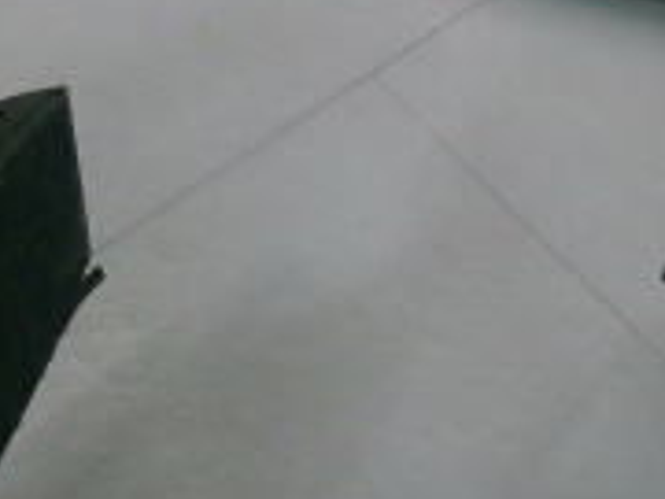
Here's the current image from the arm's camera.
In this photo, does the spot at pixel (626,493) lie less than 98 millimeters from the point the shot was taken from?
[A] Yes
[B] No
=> B
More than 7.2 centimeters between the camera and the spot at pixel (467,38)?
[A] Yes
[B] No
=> A
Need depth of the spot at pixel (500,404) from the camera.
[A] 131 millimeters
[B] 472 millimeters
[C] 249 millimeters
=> A
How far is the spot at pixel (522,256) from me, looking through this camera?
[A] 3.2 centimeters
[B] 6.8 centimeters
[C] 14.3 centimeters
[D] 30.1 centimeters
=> C
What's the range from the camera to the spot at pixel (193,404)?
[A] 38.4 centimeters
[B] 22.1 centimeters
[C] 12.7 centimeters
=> C
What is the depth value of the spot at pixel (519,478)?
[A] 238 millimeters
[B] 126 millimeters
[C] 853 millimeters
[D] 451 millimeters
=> B
